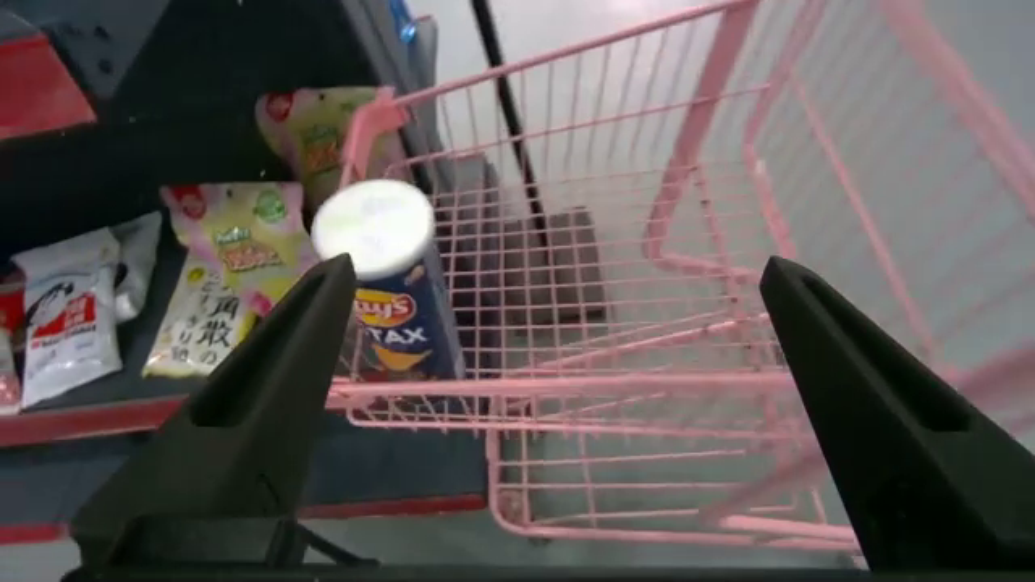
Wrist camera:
Prompt: How wide does the white lid measure (cm)? Just the number.
Response: 6.9

Prompt: From this vantage point, how far off is the white lid (cm)? Just the number.
Response: 31.0

